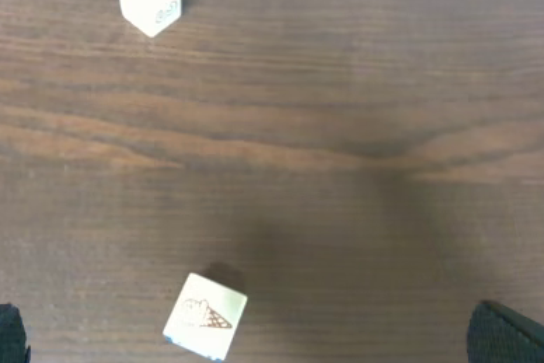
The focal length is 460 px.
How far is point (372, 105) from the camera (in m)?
0.304
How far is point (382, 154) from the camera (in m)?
0.289
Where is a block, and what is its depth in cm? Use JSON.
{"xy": [208, 310], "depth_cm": 20.9}
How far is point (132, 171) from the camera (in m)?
0.267
